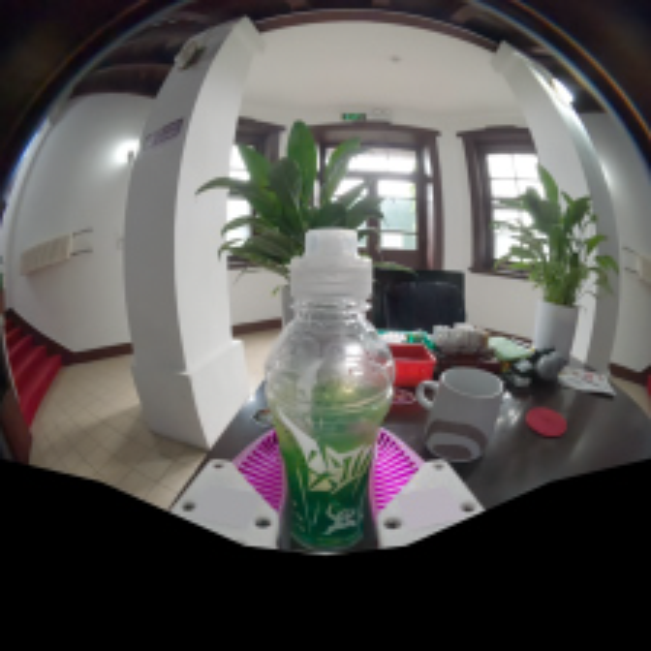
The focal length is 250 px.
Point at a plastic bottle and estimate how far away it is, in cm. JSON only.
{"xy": [329, 370], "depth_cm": 8.0}
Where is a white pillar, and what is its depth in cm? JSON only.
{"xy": [190, 379], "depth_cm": 101.9}
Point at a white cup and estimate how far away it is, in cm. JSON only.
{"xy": [463, 411], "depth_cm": 22.5}
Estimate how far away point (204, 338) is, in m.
1.170
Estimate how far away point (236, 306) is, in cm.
361.0
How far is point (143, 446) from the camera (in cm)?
102.9
